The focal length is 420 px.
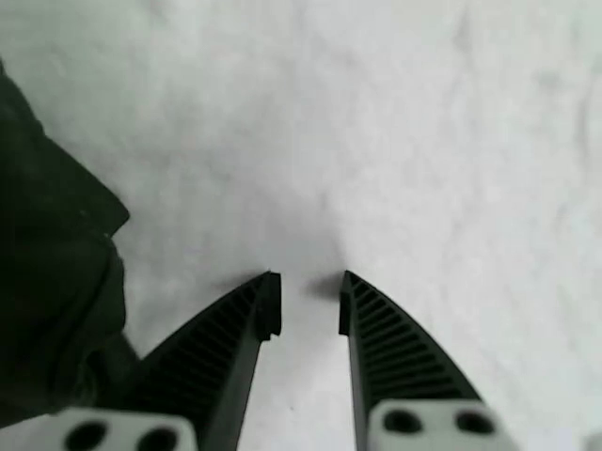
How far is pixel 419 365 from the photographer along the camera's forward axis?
0.091 metres

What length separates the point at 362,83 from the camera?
130 mm

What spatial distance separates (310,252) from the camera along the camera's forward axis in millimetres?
144

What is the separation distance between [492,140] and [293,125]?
65 mm

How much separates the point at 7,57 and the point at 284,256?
9.9 centimetres

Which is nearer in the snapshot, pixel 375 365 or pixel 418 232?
pixel 375 365

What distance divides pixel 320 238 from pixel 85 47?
8.9 cm

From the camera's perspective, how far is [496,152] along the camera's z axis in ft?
0.460

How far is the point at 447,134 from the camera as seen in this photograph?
13.7 centimetres

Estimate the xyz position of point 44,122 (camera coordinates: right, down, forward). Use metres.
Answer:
(-0.075, -0.030, 0.125)

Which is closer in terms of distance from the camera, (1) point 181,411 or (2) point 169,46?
(1) point 181,411

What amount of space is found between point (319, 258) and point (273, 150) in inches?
1.56

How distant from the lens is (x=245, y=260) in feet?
0.466

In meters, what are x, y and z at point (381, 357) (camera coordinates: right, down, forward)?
(0.018, 0.029, 0.094)

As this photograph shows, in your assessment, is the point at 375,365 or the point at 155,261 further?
the point at 155,261

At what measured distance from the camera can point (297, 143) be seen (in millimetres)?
133

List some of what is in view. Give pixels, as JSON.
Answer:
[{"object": "dark cloth", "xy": [52, 283]}]

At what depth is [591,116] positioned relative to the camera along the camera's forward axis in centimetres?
14.0
